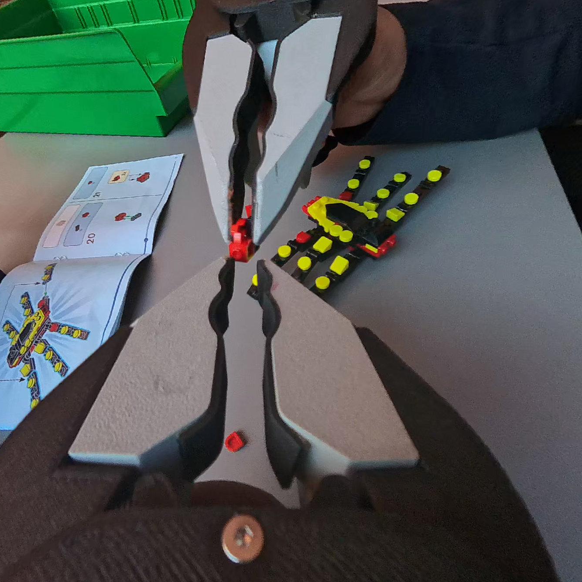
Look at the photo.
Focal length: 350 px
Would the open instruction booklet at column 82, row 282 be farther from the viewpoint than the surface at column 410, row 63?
no
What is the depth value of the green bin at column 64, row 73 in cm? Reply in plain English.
The green bin at column 64, row 73 is at a depth of 32.0 centimeters.
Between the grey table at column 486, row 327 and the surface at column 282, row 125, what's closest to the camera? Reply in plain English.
Between the surface at column 282, row 125 and the grey table at column 486, row 327, the nearer to the camera turns out to be the surface at column 282, row 125.
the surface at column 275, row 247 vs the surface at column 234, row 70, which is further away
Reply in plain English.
Seen from the camera, of the surface at column 275, row 247 and the surface at column 234, row 70 the further one is the surface at column 275, row 247.
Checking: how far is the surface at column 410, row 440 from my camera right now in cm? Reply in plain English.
The picture puts the surface at column 410, row 440 at a depth of 7.0 centimeters.
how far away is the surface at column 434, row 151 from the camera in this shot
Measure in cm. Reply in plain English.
From the viewpoint of this photo, the surface at column 434, row 151 is 30.0 centimeters away.
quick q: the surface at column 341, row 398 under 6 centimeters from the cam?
no
